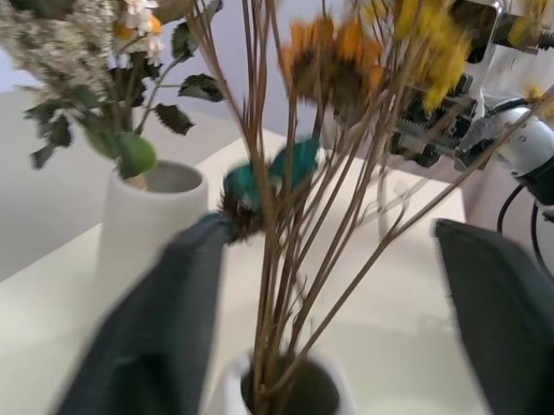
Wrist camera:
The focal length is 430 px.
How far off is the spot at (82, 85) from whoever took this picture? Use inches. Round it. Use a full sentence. The camera sees the spot at (82, 85) at a depth of 9 inches.
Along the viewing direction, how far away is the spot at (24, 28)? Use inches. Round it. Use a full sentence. The distance between the camera and the spot at (24, 28) comes out to 8 inches.
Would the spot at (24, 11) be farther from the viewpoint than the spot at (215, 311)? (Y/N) Y
